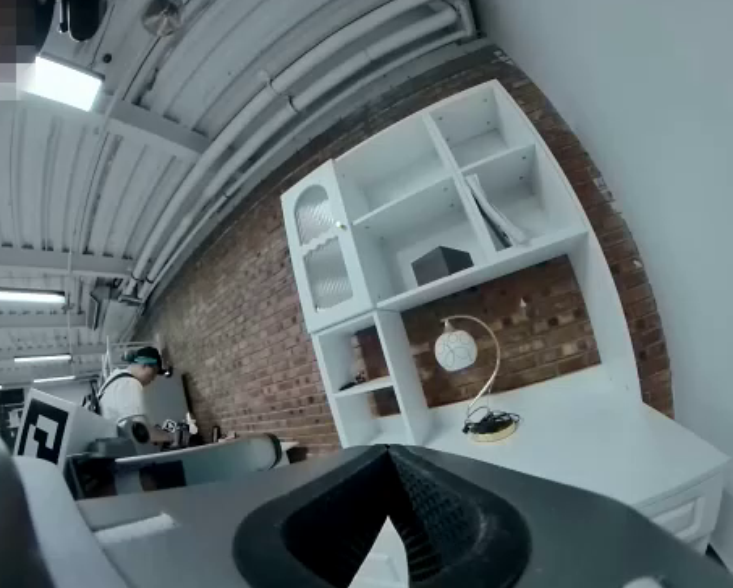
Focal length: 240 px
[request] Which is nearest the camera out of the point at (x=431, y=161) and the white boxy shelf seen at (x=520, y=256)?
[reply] The white boxy shelf seen at (x=520, y=256) is closest.
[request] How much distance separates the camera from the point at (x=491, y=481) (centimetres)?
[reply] Depth: 5.7 cm.
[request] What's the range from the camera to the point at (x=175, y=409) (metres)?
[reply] Depth: 1.935 m.
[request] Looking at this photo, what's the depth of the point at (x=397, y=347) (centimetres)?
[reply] The point at (x=397, y=347) sits about 85.7 cm away.
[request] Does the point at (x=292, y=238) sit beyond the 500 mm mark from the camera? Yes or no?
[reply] Yes.
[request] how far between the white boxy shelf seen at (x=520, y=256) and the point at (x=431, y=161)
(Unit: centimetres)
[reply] Straight line: 62.9 cm.
